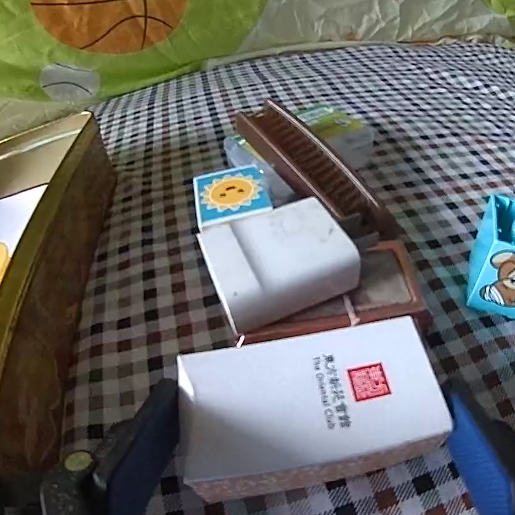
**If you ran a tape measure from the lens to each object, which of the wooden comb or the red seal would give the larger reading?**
The wooden comb.

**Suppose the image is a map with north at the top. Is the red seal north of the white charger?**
No.

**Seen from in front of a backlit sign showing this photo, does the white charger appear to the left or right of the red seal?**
Left.

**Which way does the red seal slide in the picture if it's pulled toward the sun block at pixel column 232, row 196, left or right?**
Left.

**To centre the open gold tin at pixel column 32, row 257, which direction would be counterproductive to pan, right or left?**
Right.

